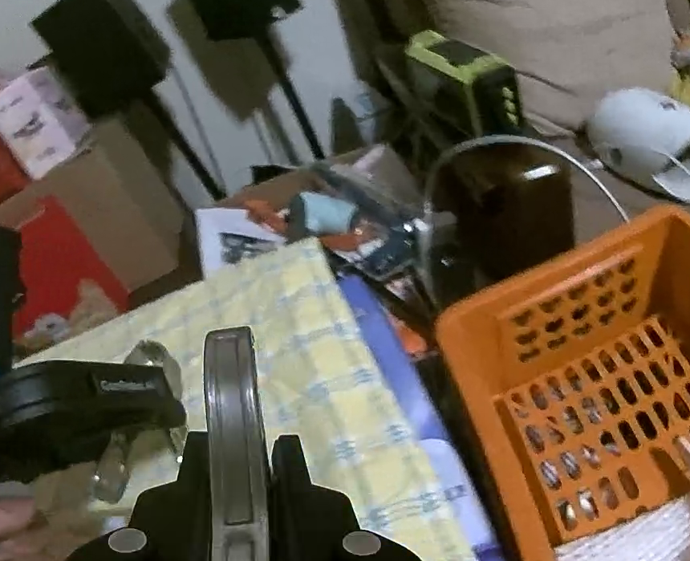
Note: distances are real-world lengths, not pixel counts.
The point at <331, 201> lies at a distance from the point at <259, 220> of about 5 in.
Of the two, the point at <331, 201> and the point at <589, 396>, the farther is the point at <331, 201>.
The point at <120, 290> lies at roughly 29 in from the camera.
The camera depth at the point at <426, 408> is 11 in.
